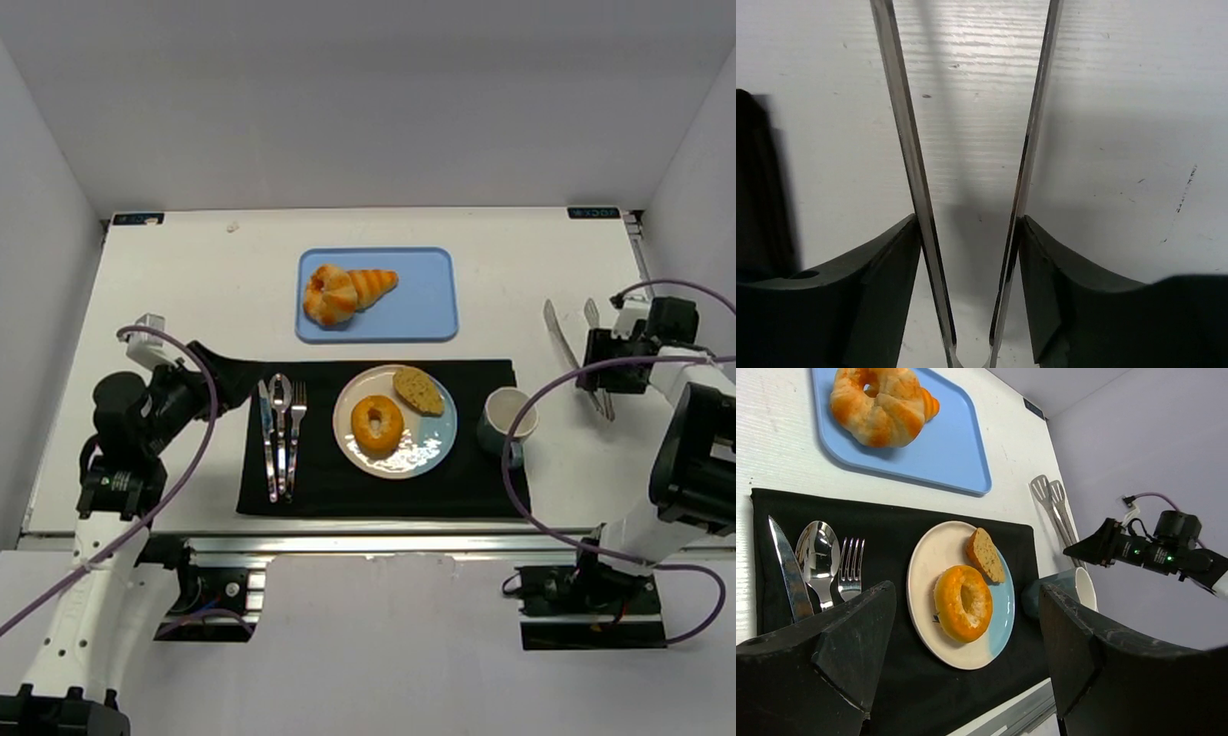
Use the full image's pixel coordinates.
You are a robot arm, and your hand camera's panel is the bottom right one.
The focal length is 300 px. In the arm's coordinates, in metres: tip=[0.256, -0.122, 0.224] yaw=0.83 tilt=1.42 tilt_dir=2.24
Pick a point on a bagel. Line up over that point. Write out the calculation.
Bagel: at (962, 601)
Spot straight below the gripper: (806, 640)
Error right in the picture ≈ 0.169 m
Error up in the picture ≈ 0.072 m
Picture right, in the arm's axes = (cos(yaw), sin(yaw)) = (cos(0.83), sin(0.83)) = (0.675, 0.738)
Picture up, in the arm's axes = (-sin(yaw), cos(yaw)) = (-0.738, 0.675)
Move = error right × picture right + error up × picture up = 0.169 × (0.675, 0.738) + 0.072 × (-0.738, 0.675) = (0.061, 0.173) m
New position = tip + move = (0.256, -0.122) + (0.061, 0.173) = (0.317, 0.051) m
Distance to move = √(0.061² + 0.173²) = 0.183 m
Lined up already (within 0.02 m)? 0.183 ≥ 0.02, so no
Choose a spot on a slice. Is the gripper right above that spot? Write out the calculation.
Slice: at (985, 553)
Spot straight below the gripper: (806, 640)
Error right in the picture ≈ 0.200 m
Error up in the picture ≈ 0.150 m
Picture right, in the arm's axes = (cos(yaw), sin(yaw)) = (cos(0.83), sin(0.83)) = (0.675, 0.738)
Picture up, in the arm's axes = (-sin(yaw), cos(yaw)) = (-0.738, 0.675)
Move = error right × picture right + error up × picture up = 0.200 × (0.675, 0.738) + 0.150 × (-0.738, 0.675) = (0.024, 0.249) m
New position = tip + move = (0.256, -0.122) + (0.024, 0.249) = (0.280, 0.127) m
Distance to move = √(0.024² + 0.249²) = 0.250 m
Lined up (within 0.02 m)? 0.250 ≥ 0.02, so no
